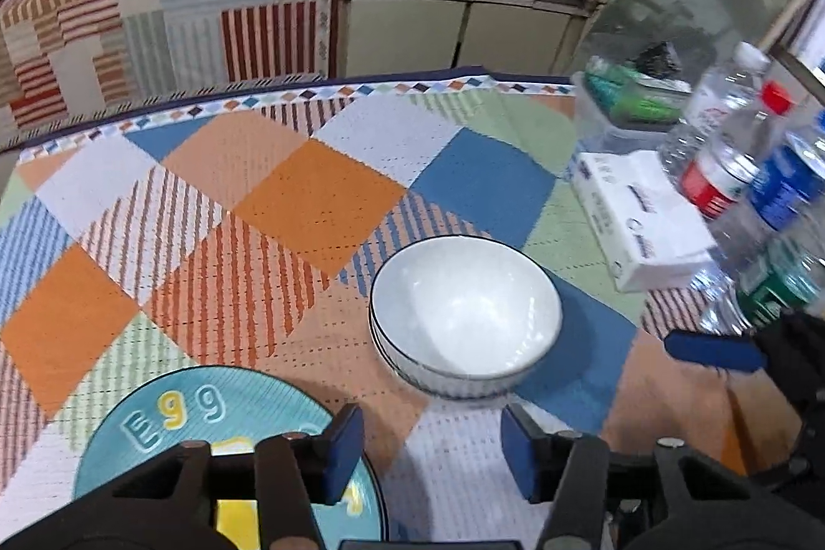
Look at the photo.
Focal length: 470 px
- Which half of the frame is the better place to drop a tool that must not touch the part of the teal plate seen at (232, 408), right or left?
A. left
B. right
- B
- Of the right or left border of the picture, which does the patchwork cloth seen at (232, 231) sit away from?
A. left
B. right
- B
